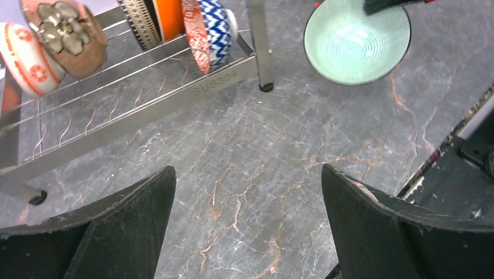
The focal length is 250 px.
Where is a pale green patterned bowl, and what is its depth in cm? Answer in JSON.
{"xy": [355, 43], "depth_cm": 31.0}
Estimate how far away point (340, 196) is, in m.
0.116
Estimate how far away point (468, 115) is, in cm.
33.0
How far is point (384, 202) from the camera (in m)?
0.089
